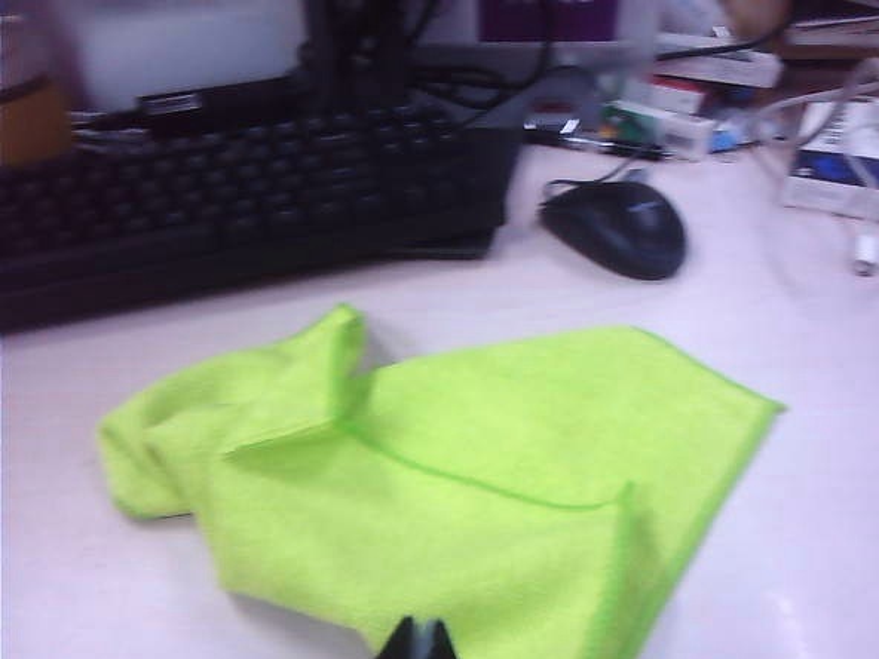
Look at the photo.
When rendering a z-buffer whose values increase with distance from the camera, which has the larger value, the black computer mouse or the lime-green rag?
=> the black computer mouse
With x increasing rightward, is the step dx from the black computer mouse to the image centre positive?
=> no
Would a stick that only spans the distance from the camera to the black computer mouse be long enough to touch the lime-green rag from the camera?
=> yes
